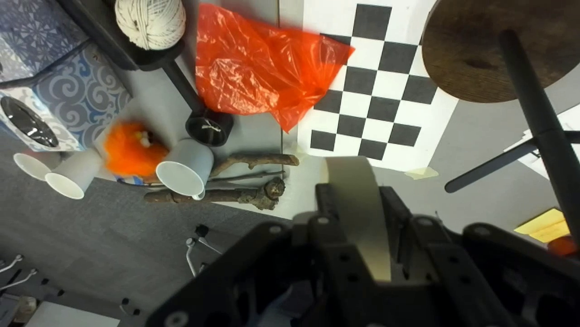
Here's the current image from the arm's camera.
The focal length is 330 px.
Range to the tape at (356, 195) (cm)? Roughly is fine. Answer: Roughly 16cm.
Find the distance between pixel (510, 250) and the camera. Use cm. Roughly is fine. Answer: 11cm, roughly.
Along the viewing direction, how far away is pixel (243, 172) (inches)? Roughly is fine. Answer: 25in.
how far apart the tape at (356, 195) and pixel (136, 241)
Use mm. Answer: Around 3074mm, point to point.
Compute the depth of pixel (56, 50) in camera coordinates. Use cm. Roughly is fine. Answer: That's 43cm.
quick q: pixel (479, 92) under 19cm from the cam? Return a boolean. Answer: False
